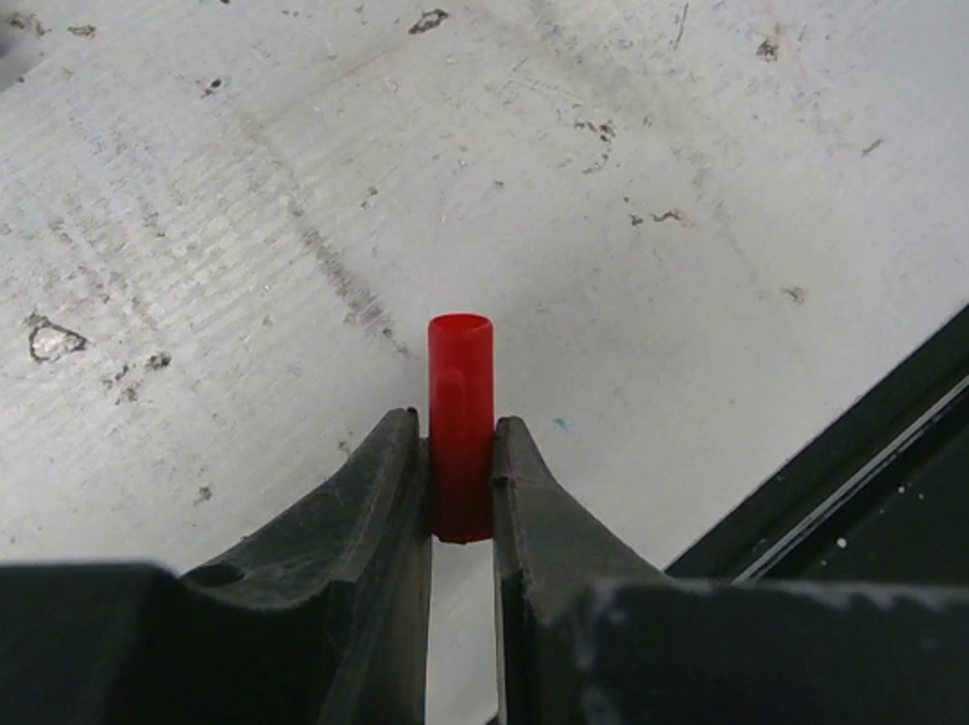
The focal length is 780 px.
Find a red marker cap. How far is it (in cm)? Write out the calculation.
Pixel: (459, 396)
Opposite edges: (462, 314), (462, 543)
Apparent span = 543 - 314 = 229 px
Real span ≈ 3.7 cm
Depth = focal length * real span / apparent span = 780 * 3.7 / 229 = 12.6 cm
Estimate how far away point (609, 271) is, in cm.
20.9
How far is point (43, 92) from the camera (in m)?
0.18
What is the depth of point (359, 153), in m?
0.20
